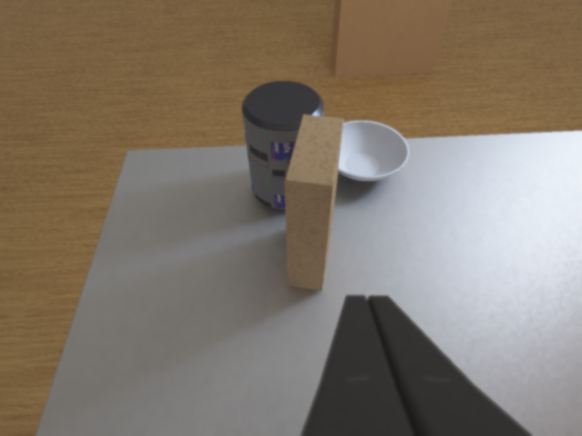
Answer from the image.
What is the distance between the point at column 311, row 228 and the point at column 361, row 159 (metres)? 0.20 m
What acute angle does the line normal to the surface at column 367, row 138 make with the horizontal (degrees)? 48 deg
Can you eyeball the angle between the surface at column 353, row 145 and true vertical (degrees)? 53 deg
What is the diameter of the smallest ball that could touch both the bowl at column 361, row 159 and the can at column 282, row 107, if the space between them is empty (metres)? 0.01 m
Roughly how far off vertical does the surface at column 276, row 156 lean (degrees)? 0 deg
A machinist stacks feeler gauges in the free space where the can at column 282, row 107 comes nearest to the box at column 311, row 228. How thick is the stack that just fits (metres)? 0.02 m
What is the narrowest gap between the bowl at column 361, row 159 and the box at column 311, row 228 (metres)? 0.05 m
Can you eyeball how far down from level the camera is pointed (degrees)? 50 deg
